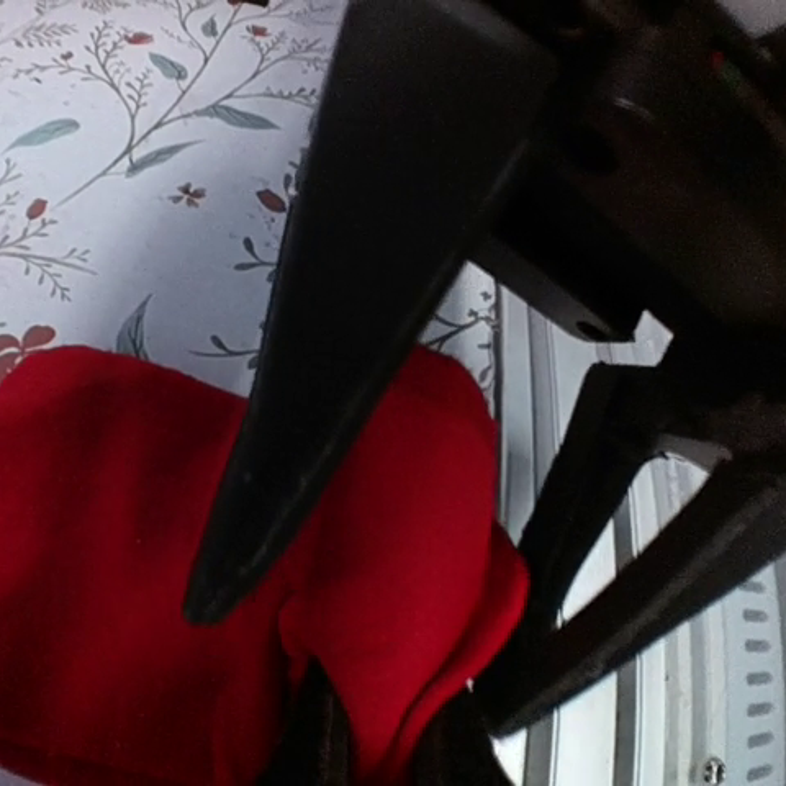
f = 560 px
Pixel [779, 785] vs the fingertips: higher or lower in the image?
lower

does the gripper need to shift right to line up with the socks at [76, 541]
nope

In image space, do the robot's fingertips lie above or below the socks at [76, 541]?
below

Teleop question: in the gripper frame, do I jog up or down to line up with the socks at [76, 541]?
up

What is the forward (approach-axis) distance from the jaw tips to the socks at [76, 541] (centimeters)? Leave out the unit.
0.7

